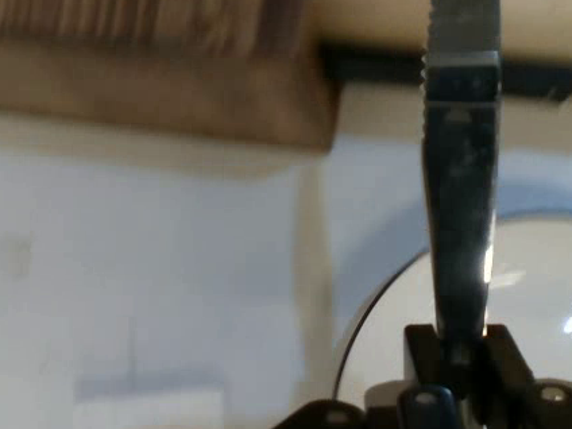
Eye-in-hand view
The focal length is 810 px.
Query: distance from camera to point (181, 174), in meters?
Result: about 0.405 meters
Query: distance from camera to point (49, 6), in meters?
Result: about 0.284 meters
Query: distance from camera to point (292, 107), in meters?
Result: about 0.323 meters
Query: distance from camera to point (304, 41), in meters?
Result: about 0.276 meters
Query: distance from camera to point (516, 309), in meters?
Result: about 0.366 meters
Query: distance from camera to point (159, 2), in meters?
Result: about 0.278 meters
